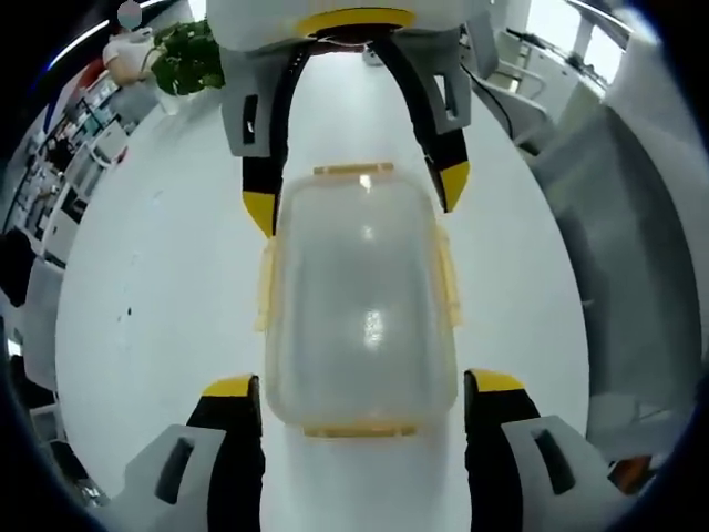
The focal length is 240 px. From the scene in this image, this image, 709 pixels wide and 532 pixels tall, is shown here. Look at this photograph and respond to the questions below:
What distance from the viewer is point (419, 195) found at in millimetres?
242

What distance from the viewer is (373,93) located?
1.112ft

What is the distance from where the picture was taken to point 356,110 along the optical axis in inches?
12.42

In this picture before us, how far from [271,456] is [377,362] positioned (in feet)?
0.441

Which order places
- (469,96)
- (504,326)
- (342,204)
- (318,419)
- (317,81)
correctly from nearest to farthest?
(469,96)
(318,419)
(504,326)
(342,204)
(317,81)

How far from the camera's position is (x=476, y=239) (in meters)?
0.219

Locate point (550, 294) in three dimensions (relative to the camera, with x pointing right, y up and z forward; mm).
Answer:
(205, -30, 192)

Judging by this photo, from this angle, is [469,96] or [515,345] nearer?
[469,96]

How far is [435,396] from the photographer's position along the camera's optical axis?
159mm

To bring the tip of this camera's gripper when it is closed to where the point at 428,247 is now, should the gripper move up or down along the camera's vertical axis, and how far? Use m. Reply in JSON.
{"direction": "up", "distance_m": 0.068}

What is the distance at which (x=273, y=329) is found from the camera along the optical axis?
18.9 centimetres

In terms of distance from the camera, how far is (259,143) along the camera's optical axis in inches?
3.87

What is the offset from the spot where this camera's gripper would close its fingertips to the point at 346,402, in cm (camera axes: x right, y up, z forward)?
(-0.8, -5.3, 3.3)

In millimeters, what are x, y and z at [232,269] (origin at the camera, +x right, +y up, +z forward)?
(-132, -3, 218)

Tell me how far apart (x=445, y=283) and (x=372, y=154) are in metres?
0.179

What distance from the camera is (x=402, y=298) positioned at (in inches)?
7.53

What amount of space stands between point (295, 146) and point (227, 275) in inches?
7.58

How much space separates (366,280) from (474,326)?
0.348 feet

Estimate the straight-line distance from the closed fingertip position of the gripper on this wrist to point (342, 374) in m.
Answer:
0.053

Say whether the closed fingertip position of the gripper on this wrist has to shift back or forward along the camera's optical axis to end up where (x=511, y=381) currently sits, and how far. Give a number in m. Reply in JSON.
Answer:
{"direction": "back", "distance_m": 0.046}

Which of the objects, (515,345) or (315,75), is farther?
(315,75)

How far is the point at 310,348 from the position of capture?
0.175 m

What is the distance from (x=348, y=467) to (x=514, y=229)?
0.953 ft

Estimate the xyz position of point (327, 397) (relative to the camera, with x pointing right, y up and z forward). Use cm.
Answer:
(-2.5, -10.0, 16.0)

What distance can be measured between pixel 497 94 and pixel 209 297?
0.944 meters

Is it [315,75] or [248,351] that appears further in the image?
[315,75]

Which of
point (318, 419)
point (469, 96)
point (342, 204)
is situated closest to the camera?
point (469, 96)
